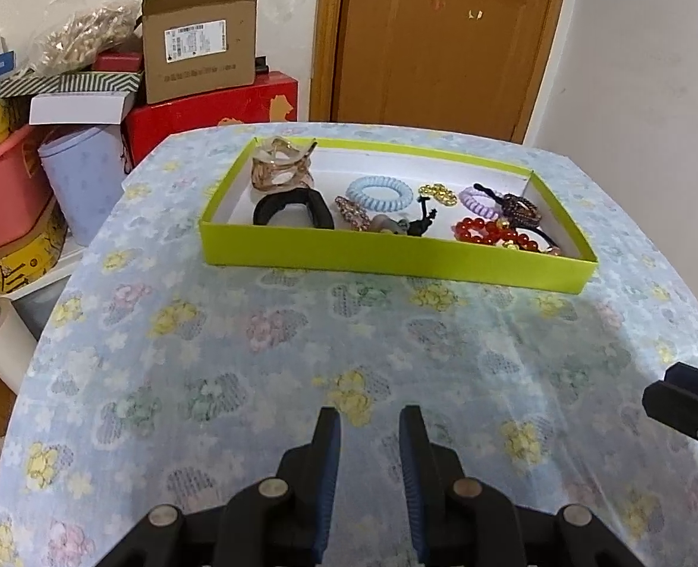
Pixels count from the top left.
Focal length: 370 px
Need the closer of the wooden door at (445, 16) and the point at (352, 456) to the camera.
the point at (352, 456)
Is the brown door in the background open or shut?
The brown door is shut.
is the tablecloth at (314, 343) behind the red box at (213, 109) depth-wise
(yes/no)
no
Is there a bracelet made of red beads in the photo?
Yes, there is.
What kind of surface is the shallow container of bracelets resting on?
A table with a floral cloth
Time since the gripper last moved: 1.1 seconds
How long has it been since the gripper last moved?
It has been 1.1 seconds since the gripper last moved.
